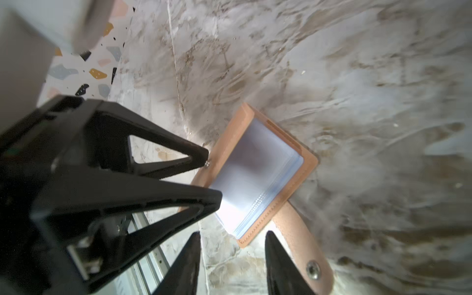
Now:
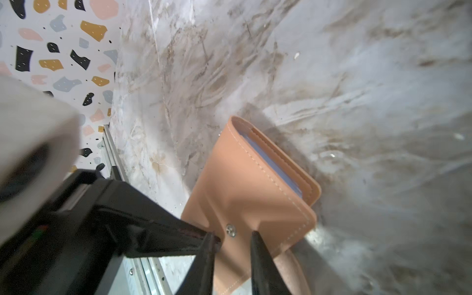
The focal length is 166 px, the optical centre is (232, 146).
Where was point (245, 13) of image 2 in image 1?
[265, 38]
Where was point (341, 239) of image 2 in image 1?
[329, 193]
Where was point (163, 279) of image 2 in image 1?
[160, 261]
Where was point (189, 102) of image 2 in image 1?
[207, 100]
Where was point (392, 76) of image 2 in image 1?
[363, 90]
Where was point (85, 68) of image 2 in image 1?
[85, 60]
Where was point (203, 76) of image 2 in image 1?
[223, 79]
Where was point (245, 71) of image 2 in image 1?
[262, 79]
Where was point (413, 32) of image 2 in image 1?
[374, 67]
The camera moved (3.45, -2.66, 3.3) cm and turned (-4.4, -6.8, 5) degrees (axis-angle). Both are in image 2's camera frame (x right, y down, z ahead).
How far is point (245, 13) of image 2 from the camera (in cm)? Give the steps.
In image 1: (265, 38)
Lens distortion: small, but non-square pixels can throw off triangulation
Depth: about 13.0 cm
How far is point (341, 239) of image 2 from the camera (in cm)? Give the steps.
In image 1: (329, 193)
Lens distortion: small, but non-square pixels can throw off triangulation
Depth: about 8.2 cm
